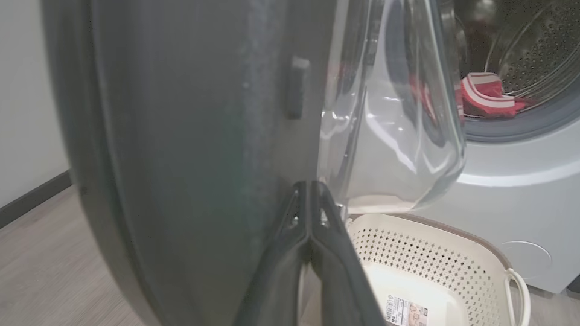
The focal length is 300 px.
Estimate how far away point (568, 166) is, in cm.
49.3
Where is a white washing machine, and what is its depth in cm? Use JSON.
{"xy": [574, 163], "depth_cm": 48.8}
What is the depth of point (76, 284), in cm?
60.6
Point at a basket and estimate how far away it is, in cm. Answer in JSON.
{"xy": [440, 274], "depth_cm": 64.7}
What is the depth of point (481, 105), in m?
0.57
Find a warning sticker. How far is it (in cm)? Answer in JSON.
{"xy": [405, 314], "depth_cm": 60.4}
